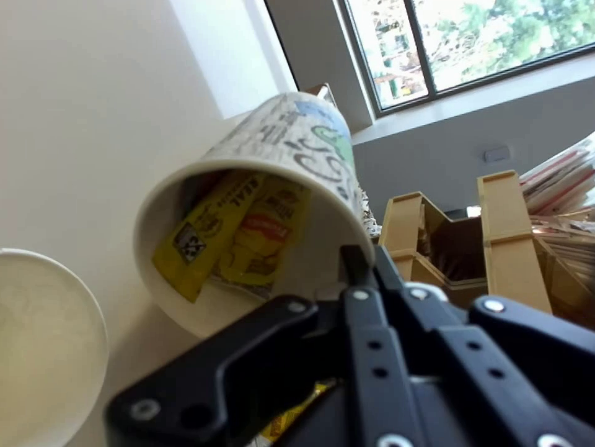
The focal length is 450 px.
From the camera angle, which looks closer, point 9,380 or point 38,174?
point 9,380

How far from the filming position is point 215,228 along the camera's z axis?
0.181 meters

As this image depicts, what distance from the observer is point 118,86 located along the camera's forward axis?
1.356 ft

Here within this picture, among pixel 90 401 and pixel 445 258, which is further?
pixel 445 258

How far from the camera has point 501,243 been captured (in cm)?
50.7

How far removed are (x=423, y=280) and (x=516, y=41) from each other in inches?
97.16

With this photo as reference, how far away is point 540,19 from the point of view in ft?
8.007

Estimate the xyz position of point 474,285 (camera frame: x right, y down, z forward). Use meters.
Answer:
(0.211, 0.075, 0.554)

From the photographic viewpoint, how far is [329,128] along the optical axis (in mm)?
192

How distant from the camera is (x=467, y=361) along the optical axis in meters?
0.093

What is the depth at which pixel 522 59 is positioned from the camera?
8.426 ft

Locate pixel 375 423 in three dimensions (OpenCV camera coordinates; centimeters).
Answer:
(1.2, 3.2, 7.3)

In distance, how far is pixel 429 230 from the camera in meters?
0.684

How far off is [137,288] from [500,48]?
272.3cm

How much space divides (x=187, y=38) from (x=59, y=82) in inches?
8.36

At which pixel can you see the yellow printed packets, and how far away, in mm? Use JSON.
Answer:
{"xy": [207, 230], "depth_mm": 180}

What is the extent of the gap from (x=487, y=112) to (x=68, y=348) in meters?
2.431

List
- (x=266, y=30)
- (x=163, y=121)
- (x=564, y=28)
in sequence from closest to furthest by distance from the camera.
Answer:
(x=163, y=121) → (x=266, y=30) → (x=564, y=28)
